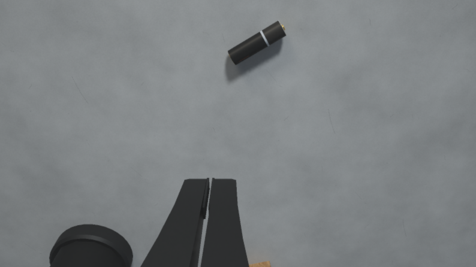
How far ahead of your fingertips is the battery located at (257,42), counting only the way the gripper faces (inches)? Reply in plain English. Approximately 8.3 in.
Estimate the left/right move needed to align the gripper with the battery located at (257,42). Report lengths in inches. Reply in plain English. 0.9 in to the right or so.
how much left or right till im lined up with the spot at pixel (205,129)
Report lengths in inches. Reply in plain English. Should be 1.0 in to the left.
